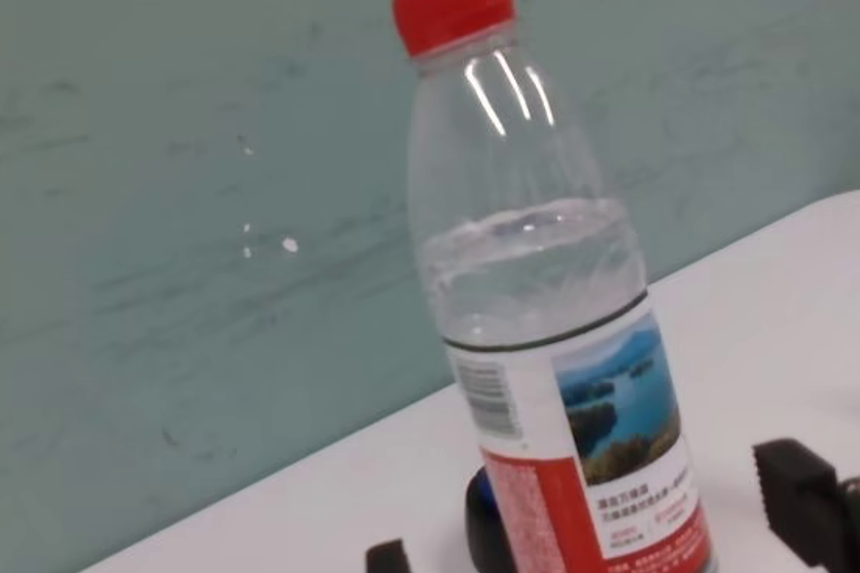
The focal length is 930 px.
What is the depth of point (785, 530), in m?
0.197
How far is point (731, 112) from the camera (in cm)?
68.9
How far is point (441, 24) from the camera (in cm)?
25.3
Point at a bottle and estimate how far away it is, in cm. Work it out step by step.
Position in the image: (528, 259)
Opposite edges: (434, 320), (641, 255)
Span in the image = sqrt((641 - 434)^2 + (320 - 255)^2) = 217 px
Actual span: about 6.2 cm
Depth = focal length * actual span / span in the image = 930 * 6.2 / 217 = 26.6 cm
